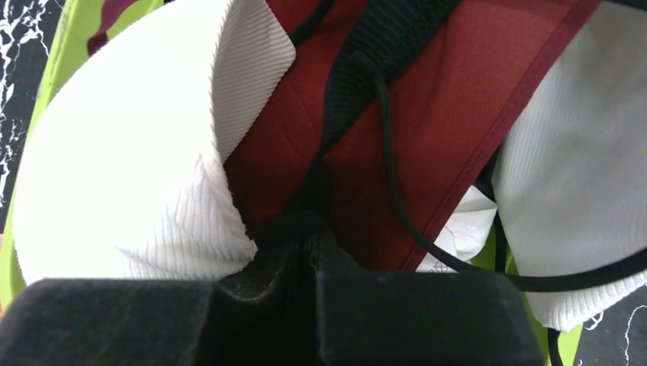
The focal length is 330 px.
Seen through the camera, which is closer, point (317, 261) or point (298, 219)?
point (317, 261)

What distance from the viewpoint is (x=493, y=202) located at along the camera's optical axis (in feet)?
0.47

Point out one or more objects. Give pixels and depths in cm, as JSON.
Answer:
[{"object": "bra", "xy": [458, 99], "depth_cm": 10.7}]

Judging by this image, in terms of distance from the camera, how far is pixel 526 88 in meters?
0.10

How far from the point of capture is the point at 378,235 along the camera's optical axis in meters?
0.12

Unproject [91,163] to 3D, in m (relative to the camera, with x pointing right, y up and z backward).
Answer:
(-0.058, 0.006, -0.082)

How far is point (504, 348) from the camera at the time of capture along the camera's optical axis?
0.03 m

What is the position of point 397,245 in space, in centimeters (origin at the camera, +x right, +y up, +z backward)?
(2.6, -2.1, -11.9)

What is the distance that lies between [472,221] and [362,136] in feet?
0.22

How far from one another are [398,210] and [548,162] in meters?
0.06

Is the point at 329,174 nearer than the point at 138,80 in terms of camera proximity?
No

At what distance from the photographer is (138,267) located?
0.08 m

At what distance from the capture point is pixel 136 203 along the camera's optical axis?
0.08m

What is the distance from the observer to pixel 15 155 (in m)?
0.28

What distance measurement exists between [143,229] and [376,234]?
77mm

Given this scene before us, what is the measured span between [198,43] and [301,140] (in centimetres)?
5.6

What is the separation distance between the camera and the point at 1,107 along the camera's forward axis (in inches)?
11.48

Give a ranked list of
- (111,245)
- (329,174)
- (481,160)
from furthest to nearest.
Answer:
(329,174)
(481,160)
(111,245)
